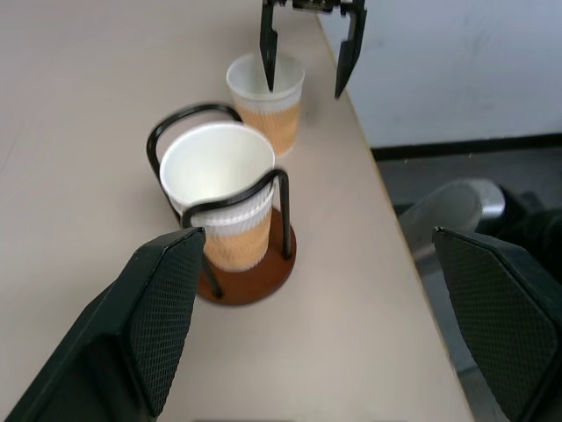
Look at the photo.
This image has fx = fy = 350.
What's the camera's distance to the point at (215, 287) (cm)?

27.8 cm

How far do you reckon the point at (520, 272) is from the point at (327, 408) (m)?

0.218 m

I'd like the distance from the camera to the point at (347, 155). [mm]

375 mm

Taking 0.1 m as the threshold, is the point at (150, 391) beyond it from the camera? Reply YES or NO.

NO

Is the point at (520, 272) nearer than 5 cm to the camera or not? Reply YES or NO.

NO

